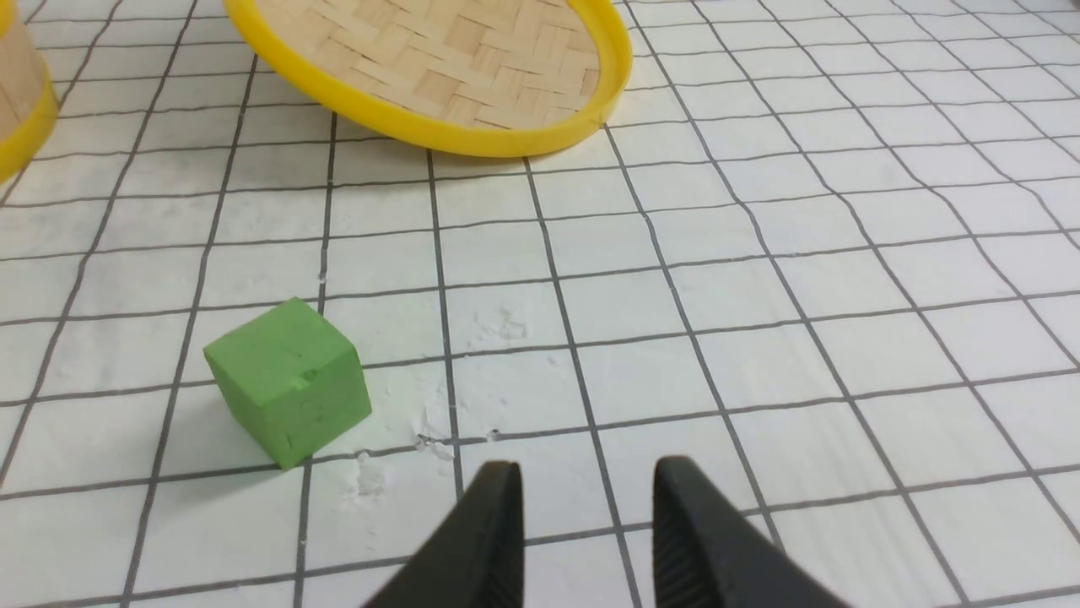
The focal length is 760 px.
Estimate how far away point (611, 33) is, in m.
0.448
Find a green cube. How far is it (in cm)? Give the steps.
Position in the image: (288, 381)
Edges: (251, 320), (334, 440)
Apparent size = √((334 - 251)² + (440 - 320)²) = 146 px
Real size ≈ 4.7 cm
Distance from the camera = focal length × real size / apparent size = 760 × 4.7 / 146 = 24.5 cm
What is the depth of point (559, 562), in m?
0.228
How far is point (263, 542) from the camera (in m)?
0.230
